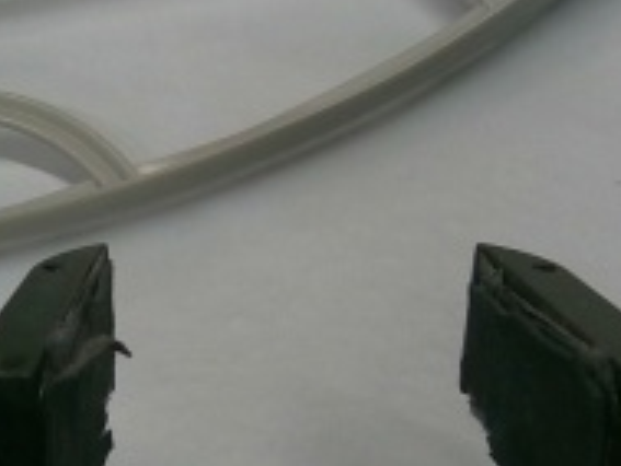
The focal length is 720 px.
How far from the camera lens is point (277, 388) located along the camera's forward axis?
0.153 m

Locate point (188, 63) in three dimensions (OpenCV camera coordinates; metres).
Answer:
(-0.034, -0.047, 0.199)

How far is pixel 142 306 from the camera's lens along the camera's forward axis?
0.540ft

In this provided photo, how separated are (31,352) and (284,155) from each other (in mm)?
118

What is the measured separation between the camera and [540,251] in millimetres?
164

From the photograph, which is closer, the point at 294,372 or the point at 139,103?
the point at 294,372

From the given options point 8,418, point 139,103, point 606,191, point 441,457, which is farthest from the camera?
point 139,103

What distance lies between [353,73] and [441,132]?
29 mm

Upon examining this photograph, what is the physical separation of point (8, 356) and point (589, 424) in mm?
60

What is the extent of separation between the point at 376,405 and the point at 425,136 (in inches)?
2.72

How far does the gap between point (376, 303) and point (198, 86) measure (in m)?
0.079

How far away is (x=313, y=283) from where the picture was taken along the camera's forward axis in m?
0.164

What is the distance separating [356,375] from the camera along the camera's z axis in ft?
0.503

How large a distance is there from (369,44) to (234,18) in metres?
0.040

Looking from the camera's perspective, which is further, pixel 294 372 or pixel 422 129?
pixel 422 129

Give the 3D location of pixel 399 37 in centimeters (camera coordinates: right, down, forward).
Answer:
(2.3, -5.2, 19.7)

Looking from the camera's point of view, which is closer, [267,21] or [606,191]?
[606,191]

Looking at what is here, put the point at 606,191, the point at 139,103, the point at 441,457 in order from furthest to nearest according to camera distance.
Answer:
the point at 139,103 → the point at 606,191 → the point at 441,457

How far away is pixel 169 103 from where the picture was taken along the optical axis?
193 millimetres

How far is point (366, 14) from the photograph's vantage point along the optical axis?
0.202 m

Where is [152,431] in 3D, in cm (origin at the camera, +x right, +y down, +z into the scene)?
(-3.4, 4.3, 15.0)

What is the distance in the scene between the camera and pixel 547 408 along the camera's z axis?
0.277ft

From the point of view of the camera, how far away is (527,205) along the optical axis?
0.170 meters
